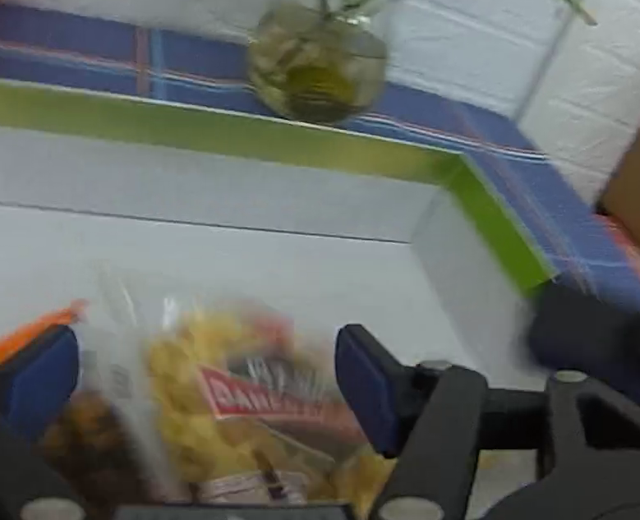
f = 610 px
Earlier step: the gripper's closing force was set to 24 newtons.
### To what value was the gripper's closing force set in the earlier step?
24 newtons

### In this image, which is closer: point (623,317) or point (33,29)? Reply in plain English.
I'd say point (623,317).

### depth of point (277,10)
Use inches. A rough figure will do. Reply in plain English.
Maybe 17 inches.

### Find the distance between point (377,82) and the camera. Use inches. A rough figure will do. Reply in plain English.
Roughly 18 inches.

### Is the camera closer to point (106,173) than to the plant at (319,60)?
Yes

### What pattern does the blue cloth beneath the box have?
A plaid pattern of crossing stripes

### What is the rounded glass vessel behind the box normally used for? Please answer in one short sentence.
It is normally used to hold water and plant stems or flowers.

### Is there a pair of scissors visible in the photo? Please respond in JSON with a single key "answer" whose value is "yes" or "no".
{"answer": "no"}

